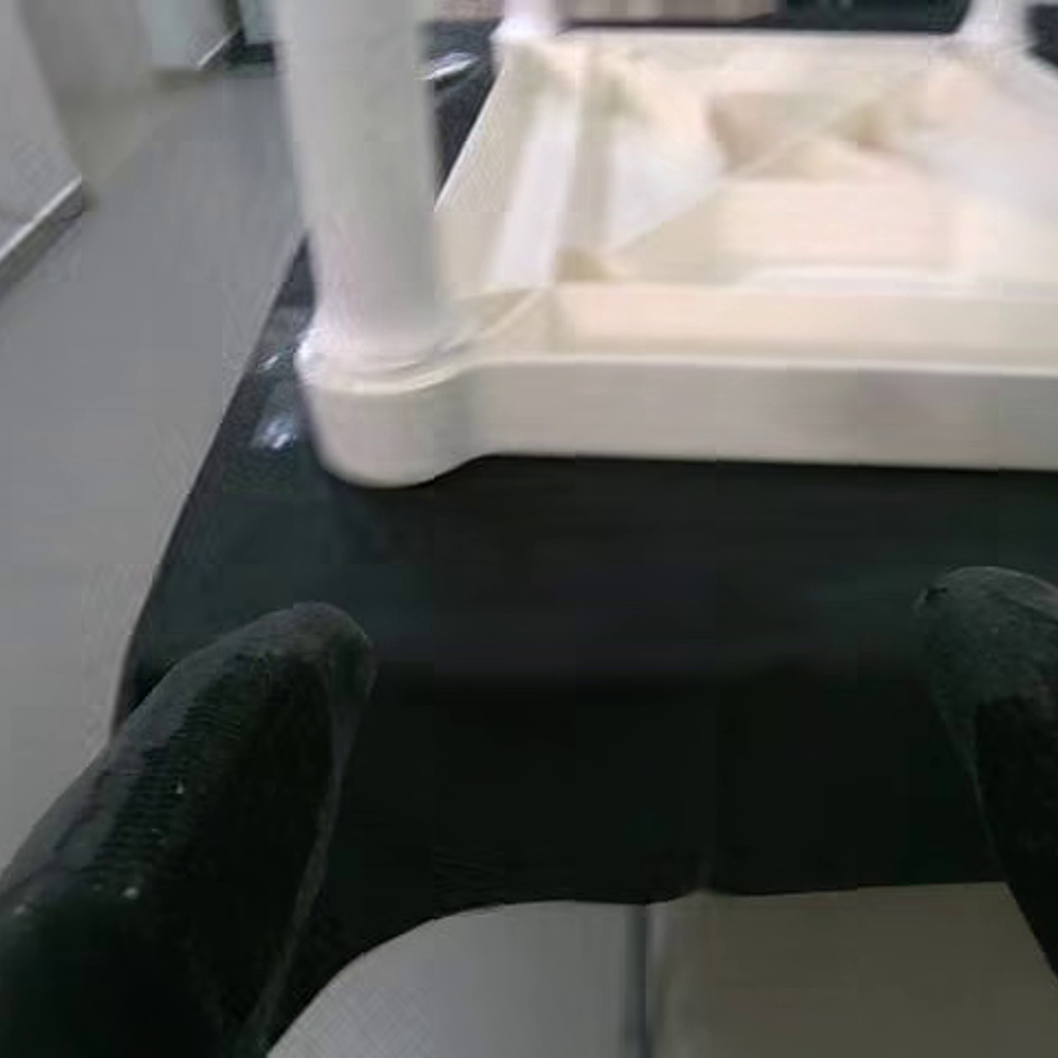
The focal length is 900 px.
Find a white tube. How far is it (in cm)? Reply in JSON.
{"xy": [358, 98], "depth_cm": 21.5}
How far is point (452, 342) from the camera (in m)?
0.255
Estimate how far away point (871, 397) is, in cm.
24.8
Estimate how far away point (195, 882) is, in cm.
6.3
